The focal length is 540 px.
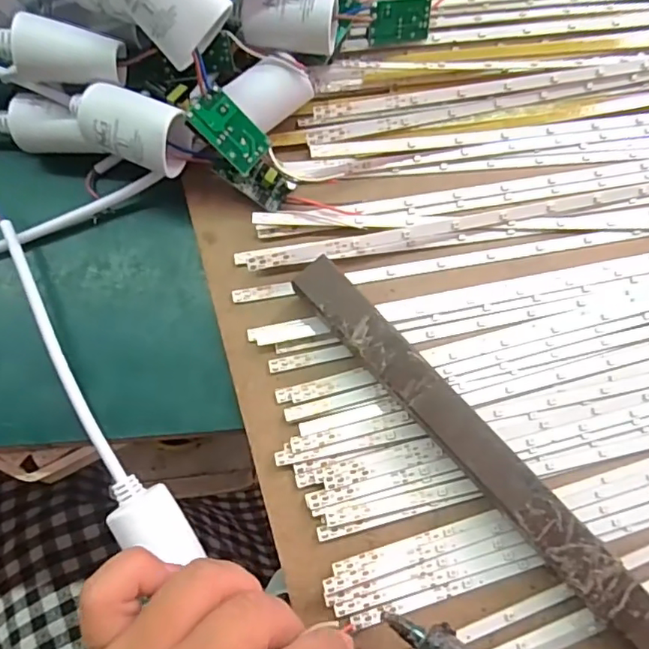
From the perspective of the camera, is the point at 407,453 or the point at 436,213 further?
the point at 436,213

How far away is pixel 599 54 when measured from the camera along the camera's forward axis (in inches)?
11.63

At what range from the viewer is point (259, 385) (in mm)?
250

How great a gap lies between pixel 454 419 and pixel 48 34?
0.237 meters

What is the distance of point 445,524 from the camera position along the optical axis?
23.6cm

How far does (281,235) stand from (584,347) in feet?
0.508

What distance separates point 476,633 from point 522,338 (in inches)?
5.15

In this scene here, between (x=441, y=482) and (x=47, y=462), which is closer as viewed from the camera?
(x=441, y=482)

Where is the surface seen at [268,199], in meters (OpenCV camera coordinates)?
(-0.028, -0.061, 0.272)

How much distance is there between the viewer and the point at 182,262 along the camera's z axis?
0.886 feet

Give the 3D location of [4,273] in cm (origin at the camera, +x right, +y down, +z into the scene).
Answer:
(-15.5, -2.4, 26.8)

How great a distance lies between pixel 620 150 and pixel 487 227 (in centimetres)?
8.8

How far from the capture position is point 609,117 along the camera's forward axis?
28.9 centimetres

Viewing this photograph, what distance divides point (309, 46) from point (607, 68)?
15.8cm

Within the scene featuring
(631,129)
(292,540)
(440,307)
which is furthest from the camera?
(631,129)

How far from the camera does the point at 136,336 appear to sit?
260mm

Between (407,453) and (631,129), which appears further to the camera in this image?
(631,129)

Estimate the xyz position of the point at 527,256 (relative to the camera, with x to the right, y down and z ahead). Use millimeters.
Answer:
(101, -33, 269)

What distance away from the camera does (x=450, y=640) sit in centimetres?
18.3

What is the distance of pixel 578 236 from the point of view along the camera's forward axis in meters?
0.272

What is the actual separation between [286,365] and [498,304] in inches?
4.16

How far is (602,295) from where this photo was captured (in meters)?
0.262

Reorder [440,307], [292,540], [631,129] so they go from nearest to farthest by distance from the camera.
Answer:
[292,540] → [440,307] → [631,129]
